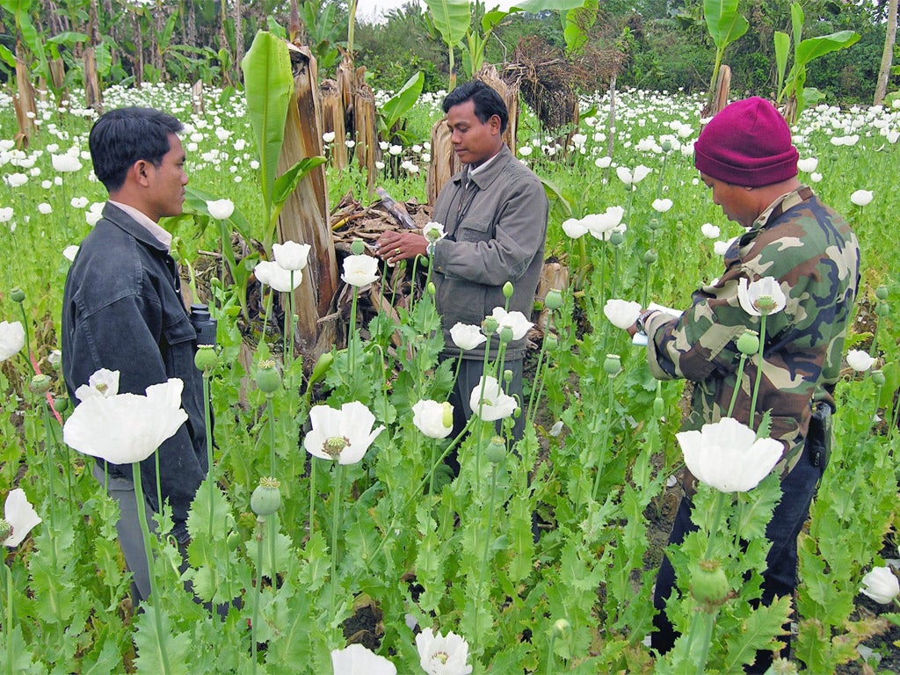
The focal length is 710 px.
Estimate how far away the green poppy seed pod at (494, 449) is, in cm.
150.2
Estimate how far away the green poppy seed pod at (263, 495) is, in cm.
107.3
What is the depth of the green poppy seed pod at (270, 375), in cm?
133.7
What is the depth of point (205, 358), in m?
1.378
